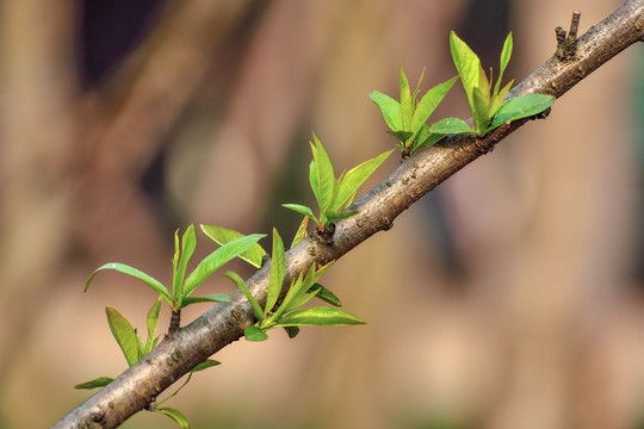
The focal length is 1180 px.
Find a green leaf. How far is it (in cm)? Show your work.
Location: (319, 318)
Edge pixels: (276, 324), (364, 321)
Apparent span = sqrt((364 - 276)^2 + (324 - 321)^2) = 88 px
True span ≈ 2.1 cm
Depth = focal length * true span / apparent span = 1180 * 2.1 / 88 = 28.2 cm
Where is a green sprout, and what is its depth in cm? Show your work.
Location: (180, 271)
Edge pixels: (85, 290), (264, 235)
Apparent span = sqrt((264 - 85)^2 + (290 - 235)^2) = 187 px
True span ≈ 4.5 cm
Depth = focal length * true span / apparent span = 1180 * 4.5 / 187 = 28.4 cm
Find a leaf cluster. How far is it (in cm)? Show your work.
Location: (292, 299)
Edge pixels: (225, 274), (364, 322)
Apparent span = sqrt((364 - 225)^2 + (322 - 274)^2) = 147 px
True span ≈ 3.5 cm
Depth = focal length * true span / apparent span = 1180 * 3.5 / 147 = 28.1 cm
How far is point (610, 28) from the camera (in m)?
0.280
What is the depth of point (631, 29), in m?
0.280
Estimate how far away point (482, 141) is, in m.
0.282
